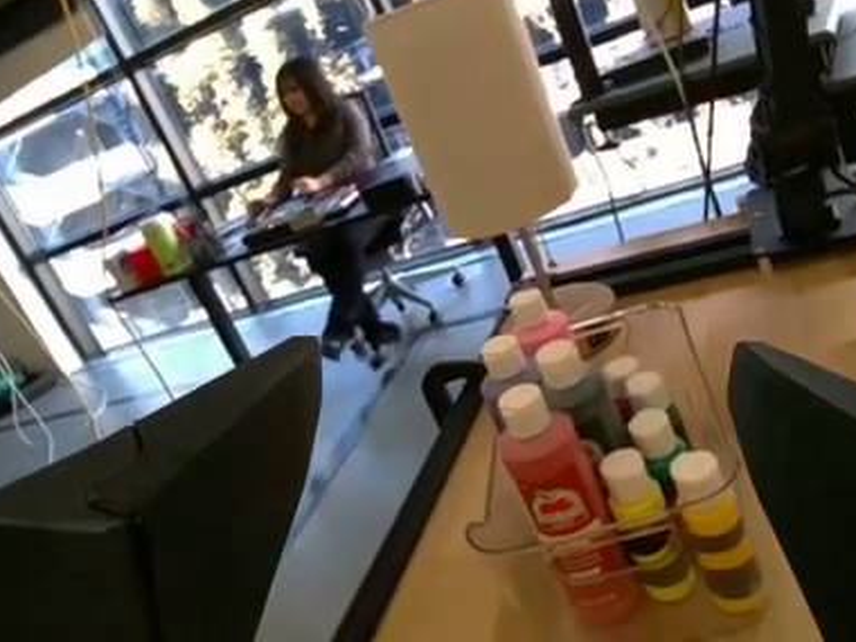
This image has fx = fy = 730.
Operator: How far forward must the end effector still travel before its fingertips draw even with the white cap seen at [521, 404] in cm?
Robot: 28.4cm
Operator: Is the gripper currently to the right of the pink bottle seen at [541, 449], so that it must move left?
Robot: no
Operator: What's the forward offset of the pink bottle seen at [541, 449] from the fingertips along the tool axis in cm?
Robot: 27.1cm
